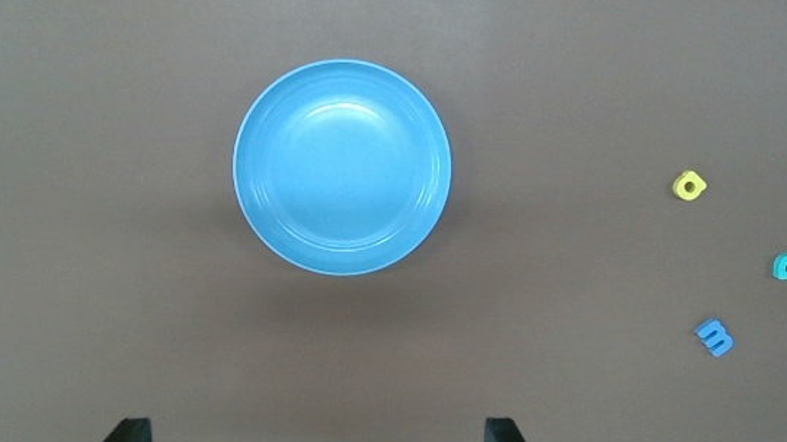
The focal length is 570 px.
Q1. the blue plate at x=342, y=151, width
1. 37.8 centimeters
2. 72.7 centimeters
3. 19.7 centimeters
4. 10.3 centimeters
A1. 3.

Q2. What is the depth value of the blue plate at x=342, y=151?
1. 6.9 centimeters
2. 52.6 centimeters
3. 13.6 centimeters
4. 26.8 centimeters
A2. 2.

